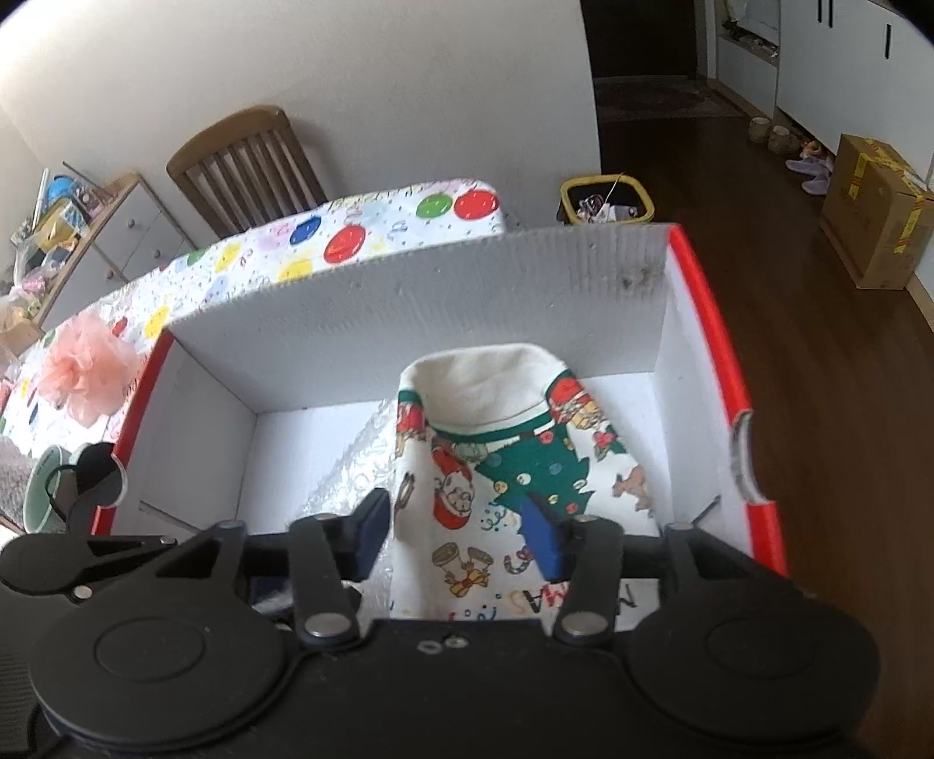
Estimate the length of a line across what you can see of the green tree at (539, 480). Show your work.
Physical size: about 4.8 cm
Opposite edges: (496, 503), (585, 458)
Size in the image = sqrt((585 - 496)^2 + (503 - 458)^2) = 100 px
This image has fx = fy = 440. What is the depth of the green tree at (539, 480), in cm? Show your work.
Distance from the camera = focal length * physical size / size in the image = 440 * 4.8 / 100 = 21.1 cm
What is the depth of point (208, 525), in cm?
22.2
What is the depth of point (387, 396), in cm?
25.7
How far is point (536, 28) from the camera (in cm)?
69.1
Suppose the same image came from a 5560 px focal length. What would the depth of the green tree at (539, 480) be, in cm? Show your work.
Distance from the camera = focal length * physical size / size in the image = 5560 * 4.8 / 100 = 266.9 cm
